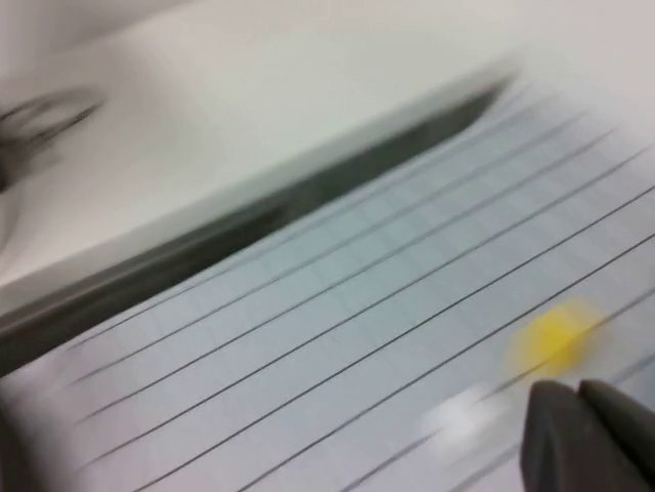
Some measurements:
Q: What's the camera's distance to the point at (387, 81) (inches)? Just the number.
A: 27.9
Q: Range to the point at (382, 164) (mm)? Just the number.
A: 696
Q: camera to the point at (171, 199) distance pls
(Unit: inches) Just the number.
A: 24.7
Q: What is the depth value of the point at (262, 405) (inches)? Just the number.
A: 20.5
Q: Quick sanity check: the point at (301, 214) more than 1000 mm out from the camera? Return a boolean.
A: false
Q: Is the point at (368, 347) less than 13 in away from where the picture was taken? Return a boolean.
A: false
